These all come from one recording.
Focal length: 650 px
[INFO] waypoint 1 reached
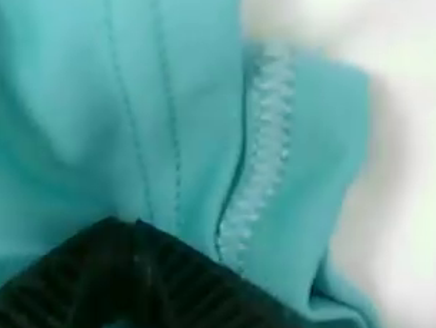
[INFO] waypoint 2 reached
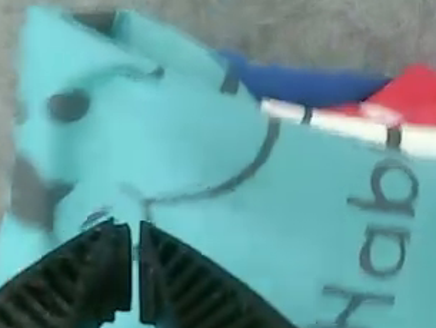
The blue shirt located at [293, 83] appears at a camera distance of 202 mm.
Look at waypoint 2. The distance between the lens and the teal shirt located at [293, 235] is 156 mm.
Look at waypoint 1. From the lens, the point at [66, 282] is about 107 mm away.
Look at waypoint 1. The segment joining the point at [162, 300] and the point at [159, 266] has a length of 8 mm.
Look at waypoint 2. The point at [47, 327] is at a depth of 99 mm.
